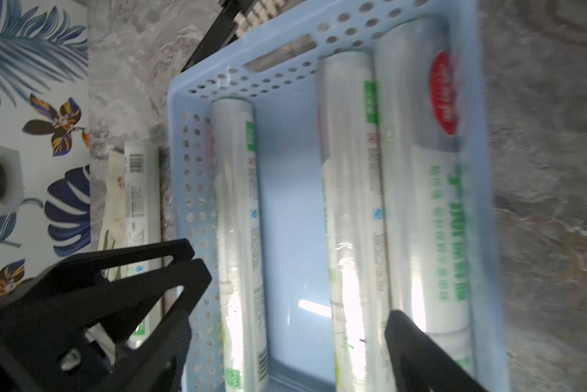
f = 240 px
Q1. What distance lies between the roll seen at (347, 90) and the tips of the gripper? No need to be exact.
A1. Around 0.15m to the roll seen at (347, 90).

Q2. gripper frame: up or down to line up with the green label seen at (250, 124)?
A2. In gripper coordinates, pointing straight at the green label seen at (250, 124) requires the gripper to move up.

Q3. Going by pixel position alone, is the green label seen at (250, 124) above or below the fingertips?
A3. In the picture, the green label seen at (250, 124) is above the fingertips.

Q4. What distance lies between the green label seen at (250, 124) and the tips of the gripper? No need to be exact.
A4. Around 0.21m to the green label seen at (250, 124).

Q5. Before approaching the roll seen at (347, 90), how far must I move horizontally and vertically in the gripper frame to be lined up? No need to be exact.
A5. To line the gripper up with the roll seen at (347, 90) in its own frame, it should move 0.04m to the right and 0.07m up.

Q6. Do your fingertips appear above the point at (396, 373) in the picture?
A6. Yes.

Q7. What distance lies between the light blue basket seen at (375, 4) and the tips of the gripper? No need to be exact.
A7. Around 0.17m to the light blue basket seen at (375, 4).

